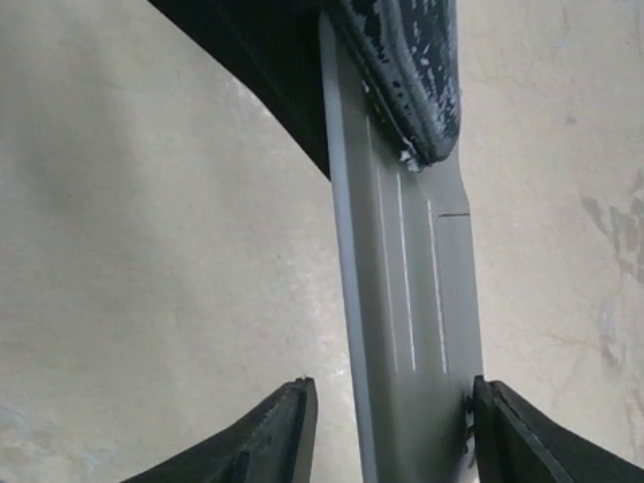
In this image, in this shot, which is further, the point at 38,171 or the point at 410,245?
the point at 38,171

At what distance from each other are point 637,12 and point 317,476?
40.6 cm

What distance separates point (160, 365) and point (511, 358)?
20.3 cm

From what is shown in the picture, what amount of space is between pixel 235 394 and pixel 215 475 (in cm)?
19.8

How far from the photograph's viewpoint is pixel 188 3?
125 mm

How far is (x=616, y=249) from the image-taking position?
15.44 inches

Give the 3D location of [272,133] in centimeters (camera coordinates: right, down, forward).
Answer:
(-2.3, -5.2, 29.4)

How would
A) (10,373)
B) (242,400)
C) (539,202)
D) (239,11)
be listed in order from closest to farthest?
(239,11), (10,373), (242,400), (539,202)

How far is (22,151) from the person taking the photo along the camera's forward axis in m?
0.25

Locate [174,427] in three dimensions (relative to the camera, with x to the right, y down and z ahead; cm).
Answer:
(-6.4, 8.1, 26.1)

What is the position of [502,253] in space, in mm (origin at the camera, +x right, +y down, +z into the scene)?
(110, 7, 347)

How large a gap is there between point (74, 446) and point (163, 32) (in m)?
0.18

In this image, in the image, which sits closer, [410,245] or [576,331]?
[410,245]

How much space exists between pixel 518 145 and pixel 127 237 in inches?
9.31

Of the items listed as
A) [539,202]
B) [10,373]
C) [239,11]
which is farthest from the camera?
[539,202]

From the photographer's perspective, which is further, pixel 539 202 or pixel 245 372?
pixel 539 202

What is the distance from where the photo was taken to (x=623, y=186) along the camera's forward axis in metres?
0.40

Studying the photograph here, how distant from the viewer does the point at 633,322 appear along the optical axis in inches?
15.47

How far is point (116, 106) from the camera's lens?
266mm

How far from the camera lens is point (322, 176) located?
0.990 ft

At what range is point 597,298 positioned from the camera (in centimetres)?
38.0

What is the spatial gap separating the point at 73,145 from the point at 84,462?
129 millimetres

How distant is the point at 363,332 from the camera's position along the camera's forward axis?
0.13 meters
